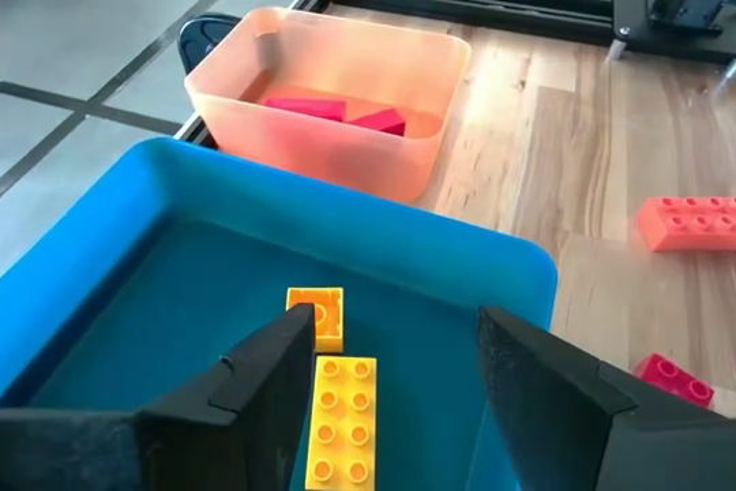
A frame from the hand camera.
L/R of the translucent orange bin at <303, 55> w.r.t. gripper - Left
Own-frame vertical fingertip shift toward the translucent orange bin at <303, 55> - Up
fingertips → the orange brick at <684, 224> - 26.6 centimeters
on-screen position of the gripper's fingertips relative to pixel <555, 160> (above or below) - Below
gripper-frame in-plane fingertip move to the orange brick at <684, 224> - Right 19.8 centimeters; down 2.6 centimeters
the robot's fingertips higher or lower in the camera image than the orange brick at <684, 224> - Lower
